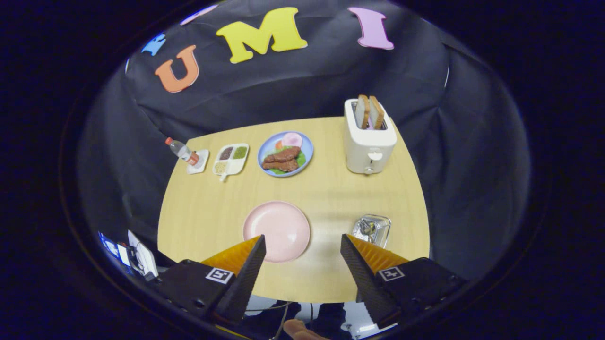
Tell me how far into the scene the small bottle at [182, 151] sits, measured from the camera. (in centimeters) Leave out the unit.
47.9

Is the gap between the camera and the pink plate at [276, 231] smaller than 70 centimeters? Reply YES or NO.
YES

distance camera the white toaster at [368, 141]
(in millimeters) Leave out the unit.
342

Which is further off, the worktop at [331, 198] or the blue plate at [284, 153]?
blue plate

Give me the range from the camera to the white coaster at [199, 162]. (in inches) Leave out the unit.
22.9

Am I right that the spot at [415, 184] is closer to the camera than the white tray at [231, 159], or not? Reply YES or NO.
YES

